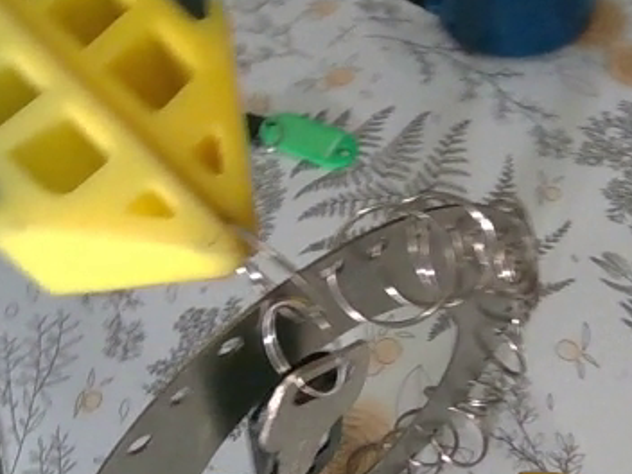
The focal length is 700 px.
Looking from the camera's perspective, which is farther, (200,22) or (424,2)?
(424,2)

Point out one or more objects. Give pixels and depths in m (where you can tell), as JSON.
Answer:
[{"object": "green-headed key", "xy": [304, 139], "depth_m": 0.329}, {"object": "keyring", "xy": [178, 413]}, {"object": "silvery key", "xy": [298, 431]}]

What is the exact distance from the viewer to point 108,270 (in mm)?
111

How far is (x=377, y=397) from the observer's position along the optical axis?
254 mm

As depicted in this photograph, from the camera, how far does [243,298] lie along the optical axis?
0.29 meters

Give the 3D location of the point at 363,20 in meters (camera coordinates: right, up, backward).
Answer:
(0.026, 0.117, -0.380)

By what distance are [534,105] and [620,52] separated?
0.06 meters

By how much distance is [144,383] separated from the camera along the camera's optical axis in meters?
0.28

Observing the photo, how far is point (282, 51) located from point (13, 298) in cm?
18.1

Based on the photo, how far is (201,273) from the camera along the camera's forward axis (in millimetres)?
112

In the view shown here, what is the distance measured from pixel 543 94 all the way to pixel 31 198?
0.906ft

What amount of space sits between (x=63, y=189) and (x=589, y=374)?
201 mm

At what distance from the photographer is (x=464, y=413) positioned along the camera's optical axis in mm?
244

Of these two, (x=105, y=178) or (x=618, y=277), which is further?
(x=618, y=277)

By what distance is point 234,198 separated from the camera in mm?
110

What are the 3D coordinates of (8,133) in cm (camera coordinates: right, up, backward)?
(-4.3, 1.4, -10.1)

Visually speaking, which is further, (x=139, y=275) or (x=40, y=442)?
(x=40, y=442)

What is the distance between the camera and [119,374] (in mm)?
279
